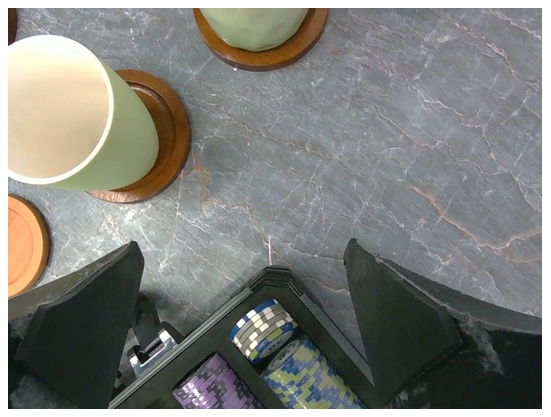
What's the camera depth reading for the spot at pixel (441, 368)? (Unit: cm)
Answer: 8.1 cm
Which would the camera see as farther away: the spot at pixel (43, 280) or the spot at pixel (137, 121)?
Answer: the spot at pixel (43, 280)
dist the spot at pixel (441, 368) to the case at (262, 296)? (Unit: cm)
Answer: 16.2 cm
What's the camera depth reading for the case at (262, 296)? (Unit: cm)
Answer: 23.4 cm
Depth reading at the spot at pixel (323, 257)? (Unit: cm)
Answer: 28.7 cm
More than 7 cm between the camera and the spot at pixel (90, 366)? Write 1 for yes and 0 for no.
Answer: 1
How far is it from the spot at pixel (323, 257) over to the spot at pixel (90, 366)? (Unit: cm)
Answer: 21.1 cm
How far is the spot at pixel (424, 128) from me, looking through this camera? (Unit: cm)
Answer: 29.0 cm
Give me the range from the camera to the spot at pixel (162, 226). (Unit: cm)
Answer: 29.1 cm
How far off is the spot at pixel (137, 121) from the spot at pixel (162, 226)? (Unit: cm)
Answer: 10.1 cm
